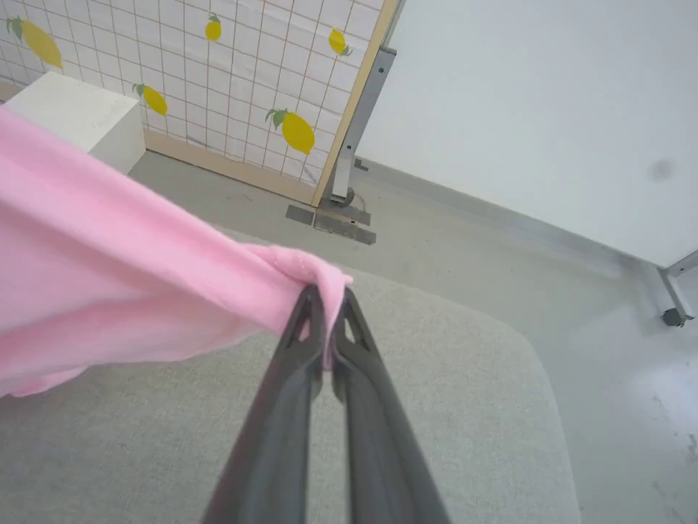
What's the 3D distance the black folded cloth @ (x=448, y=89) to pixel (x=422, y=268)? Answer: I can't spot any black folded cloth.
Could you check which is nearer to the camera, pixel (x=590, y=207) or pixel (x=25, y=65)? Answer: Pretty sure it's pixel (x=25, y=65).
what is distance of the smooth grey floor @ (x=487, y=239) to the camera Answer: About 114.9 cm from the camera.
